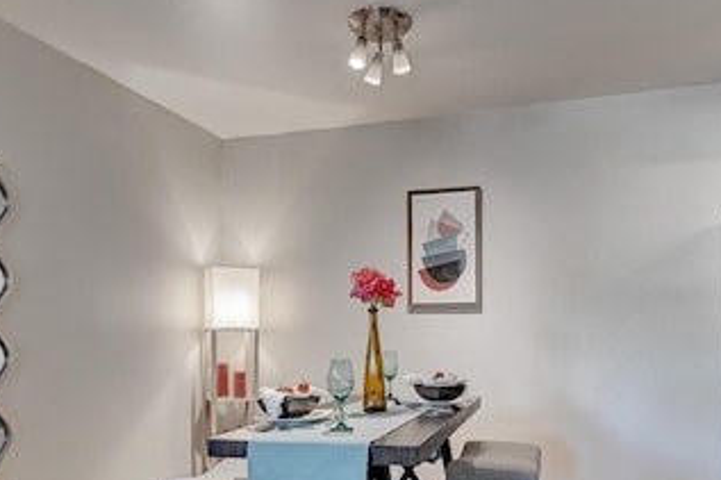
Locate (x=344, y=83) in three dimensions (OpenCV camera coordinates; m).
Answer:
(-0.07, -0.72, 3.12)

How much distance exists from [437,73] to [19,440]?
92.7 inches

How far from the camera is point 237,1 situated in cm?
240

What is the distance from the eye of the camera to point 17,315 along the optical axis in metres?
2.50

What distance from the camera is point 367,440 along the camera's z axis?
1.61m

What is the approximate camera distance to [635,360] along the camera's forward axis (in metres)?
3.06

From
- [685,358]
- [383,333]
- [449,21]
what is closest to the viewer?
[449,21]

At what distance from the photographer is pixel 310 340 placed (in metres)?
3.67

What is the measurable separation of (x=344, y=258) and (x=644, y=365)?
171 centimetres

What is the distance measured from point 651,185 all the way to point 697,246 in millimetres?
375

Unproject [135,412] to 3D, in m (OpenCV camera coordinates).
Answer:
(-1.12, 0.87, 3.10)

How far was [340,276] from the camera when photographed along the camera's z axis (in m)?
3.67

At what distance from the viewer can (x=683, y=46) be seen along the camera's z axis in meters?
2.71

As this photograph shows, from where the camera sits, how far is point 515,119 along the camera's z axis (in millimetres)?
3455

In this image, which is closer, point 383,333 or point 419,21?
point 419,21

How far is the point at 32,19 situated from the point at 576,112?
2485mm

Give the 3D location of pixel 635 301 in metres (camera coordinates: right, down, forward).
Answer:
(1.39, 0.32, 3.10)

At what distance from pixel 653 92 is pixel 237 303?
2439 mm

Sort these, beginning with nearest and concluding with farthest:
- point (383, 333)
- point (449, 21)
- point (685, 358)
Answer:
point (449, 21)
point (685, 358)
point (383, 333)

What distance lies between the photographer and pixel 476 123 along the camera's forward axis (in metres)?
3.52

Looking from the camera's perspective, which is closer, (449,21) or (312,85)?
(449,21)

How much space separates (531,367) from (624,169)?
111 cm

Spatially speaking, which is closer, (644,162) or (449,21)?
(449,21)
